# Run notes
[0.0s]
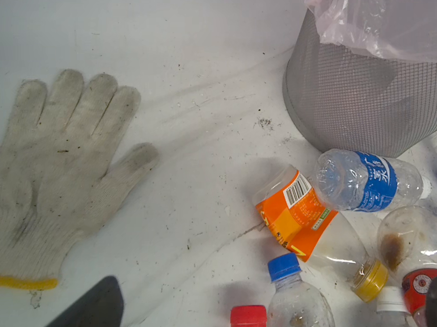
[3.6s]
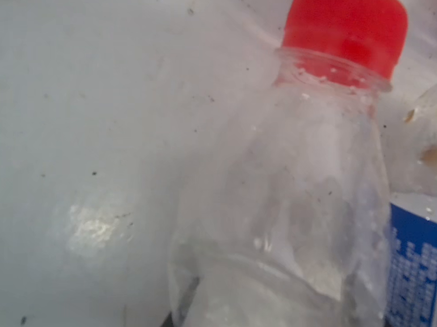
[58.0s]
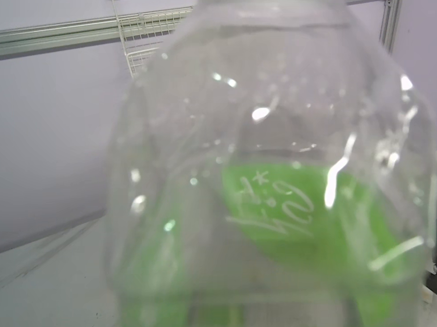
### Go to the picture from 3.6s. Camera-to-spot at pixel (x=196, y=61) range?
It's 10.2 cm away.

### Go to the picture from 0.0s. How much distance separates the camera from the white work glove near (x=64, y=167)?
34.7 cm from the camera.

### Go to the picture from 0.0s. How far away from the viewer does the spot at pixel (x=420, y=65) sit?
Close to 21.7 cm.

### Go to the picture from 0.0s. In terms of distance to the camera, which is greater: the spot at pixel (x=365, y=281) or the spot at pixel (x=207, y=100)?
The spot at pixel (x=207, y=100), I'd say.

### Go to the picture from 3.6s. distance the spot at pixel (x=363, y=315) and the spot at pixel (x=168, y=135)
7.7 cm

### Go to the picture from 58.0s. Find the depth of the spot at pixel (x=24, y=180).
It's roughly 70.7 cm from the lens.

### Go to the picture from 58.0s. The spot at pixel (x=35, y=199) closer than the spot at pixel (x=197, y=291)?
no

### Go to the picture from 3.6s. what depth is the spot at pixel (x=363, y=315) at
7.3 cm.

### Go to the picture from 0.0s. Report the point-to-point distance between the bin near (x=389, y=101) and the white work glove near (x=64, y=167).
Roughly 33.5 cm.

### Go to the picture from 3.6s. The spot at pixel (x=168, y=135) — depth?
I'd estimate 10.8 cm.

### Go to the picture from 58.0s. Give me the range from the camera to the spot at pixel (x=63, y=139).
I'd estimate 68.3 cm.

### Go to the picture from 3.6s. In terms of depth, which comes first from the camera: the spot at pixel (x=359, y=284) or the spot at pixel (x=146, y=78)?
The spot at pixel (x=359, y=284).

